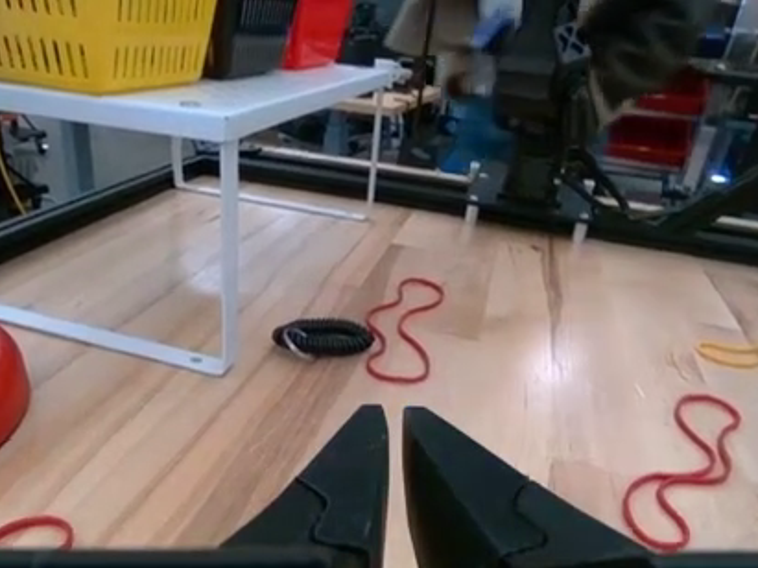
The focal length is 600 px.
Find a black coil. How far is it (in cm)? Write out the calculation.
Location: (327, 338)
Edges: (273, 338), (373, 338)
Apparent size = 373 - 273 = 100 px
Real size ≈ 6.0 cm
Distance from the camera = focal length * real size / apparent size = 600 * 6.0 / 100 = 36.0 cm
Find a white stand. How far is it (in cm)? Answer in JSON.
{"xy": [216, 113], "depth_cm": 26.2}
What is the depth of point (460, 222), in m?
0.604
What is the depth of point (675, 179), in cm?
349.5
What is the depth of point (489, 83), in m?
0.556
